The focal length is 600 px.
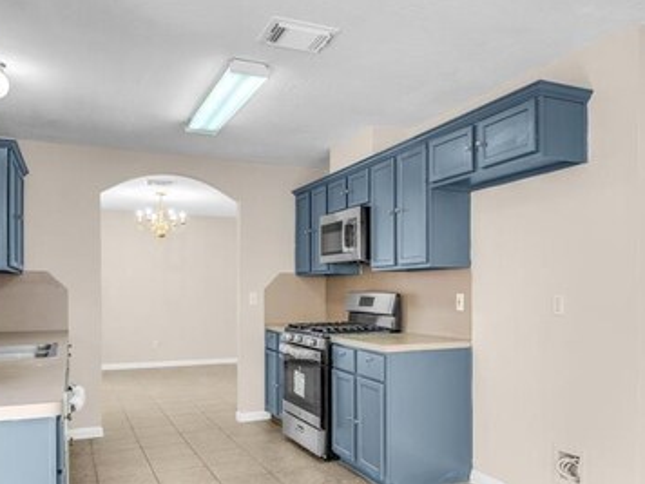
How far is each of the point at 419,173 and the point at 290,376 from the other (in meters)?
1.96

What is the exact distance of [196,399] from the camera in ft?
22.0

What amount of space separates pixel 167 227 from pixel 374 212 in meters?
4.87

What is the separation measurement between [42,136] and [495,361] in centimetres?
396

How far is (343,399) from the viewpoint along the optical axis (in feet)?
13.3

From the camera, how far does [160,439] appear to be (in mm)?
4948

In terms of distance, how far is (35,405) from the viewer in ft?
6.07

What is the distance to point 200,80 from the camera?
3.68m

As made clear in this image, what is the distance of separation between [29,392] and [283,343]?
304 centimetres

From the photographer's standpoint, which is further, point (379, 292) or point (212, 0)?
point (379, 292)

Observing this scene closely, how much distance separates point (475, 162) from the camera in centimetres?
335

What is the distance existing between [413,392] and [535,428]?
2.43 feet

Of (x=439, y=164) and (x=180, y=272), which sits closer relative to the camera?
(x=439, y=164)

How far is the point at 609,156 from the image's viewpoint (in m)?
2.85

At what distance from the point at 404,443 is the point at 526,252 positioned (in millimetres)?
1338

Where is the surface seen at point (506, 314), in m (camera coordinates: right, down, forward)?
(1.08, 0.43, 3.46)

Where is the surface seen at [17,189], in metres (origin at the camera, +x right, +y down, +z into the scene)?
(-2.23, -0.37, 4.58)

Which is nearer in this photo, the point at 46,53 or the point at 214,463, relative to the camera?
the point at 46,53

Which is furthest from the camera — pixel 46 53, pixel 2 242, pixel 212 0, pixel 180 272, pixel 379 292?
pixel 180 272

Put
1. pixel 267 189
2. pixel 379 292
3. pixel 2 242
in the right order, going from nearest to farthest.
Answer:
pixel 2 242 < pixel 379 292 < pixel 267 189

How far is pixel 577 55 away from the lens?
309 cm

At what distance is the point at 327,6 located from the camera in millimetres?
2705

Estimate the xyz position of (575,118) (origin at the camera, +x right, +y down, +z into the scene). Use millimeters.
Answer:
(1244, -598, 2952)
